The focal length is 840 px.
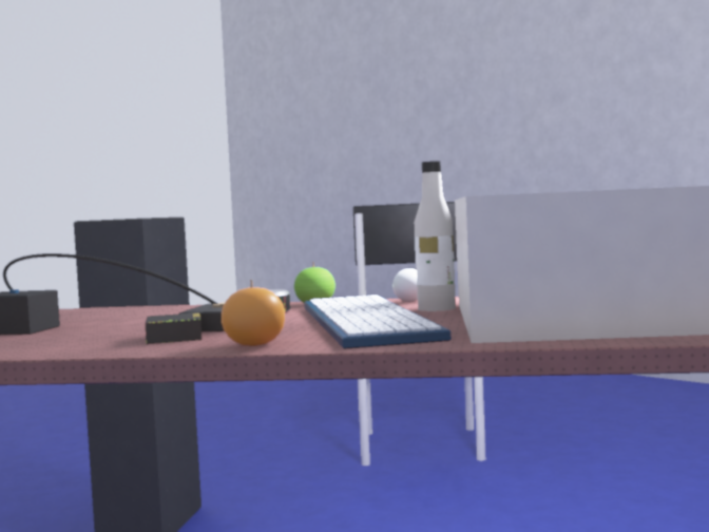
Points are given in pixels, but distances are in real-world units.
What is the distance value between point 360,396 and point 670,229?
1.877 metres

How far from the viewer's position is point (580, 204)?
0.945 m

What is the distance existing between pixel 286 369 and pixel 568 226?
1.182 feet

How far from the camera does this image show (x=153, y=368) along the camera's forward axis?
980 mm

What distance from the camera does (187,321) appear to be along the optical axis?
3.591 feet

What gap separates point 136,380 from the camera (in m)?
0.985

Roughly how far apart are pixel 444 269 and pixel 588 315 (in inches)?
14.22

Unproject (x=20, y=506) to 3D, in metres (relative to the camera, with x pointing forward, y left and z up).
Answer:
(2.532, 0.990, -0.713)

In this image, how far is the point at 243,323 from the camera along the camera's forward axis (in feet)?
3.259

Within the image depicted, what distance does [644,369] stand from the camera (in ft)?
2.909

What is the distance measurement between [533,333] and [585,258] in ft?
0.343

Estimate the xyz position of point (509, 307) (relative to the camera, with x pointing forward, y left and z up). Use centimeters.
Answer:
(96.1, -17.9, -4.8)

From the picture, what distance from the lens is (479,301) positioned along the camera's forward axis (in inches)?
37.92

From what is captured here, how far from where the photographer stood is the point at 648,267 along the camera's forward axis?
0.943m

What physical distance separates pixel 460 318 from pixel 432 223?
169 millimetres

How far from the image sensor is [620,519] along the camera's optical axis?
2.146m

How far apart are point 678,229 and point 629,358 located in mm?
166

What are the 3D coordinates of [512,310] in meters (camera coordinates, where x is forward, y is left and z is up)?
(0.960, -0.182, -0.052)
